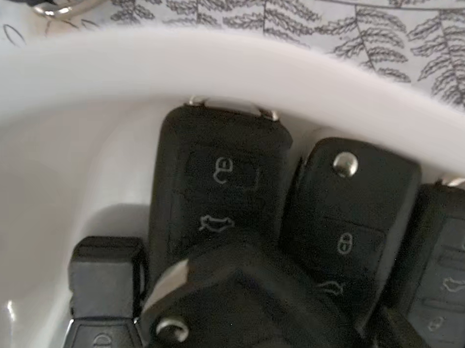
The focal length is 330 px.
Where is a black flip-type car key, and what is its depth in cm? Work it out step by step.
Location: (220, 170)
Opposite edges: (152, 190), (284, 202)
Apparent size = √((284 − 152)² + (202 − 190)²) = 133 px
Real size ≈ 3.2 cm
Distance from the camera = focal length × real size ÷ apparent size = 330 × 3.2 ÷ 133 = 7.9 cm
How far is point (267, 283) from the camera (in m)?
0.070
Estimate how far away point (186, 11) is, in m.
0.088
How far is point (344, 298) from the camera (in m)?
0.093
